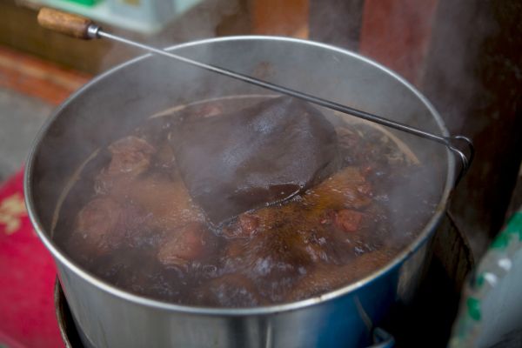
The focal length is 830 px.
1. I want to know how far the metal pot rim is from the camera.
That's 655mm.
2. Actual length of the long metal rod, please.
About 377mm.
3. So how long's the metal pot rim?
350mm end to end.
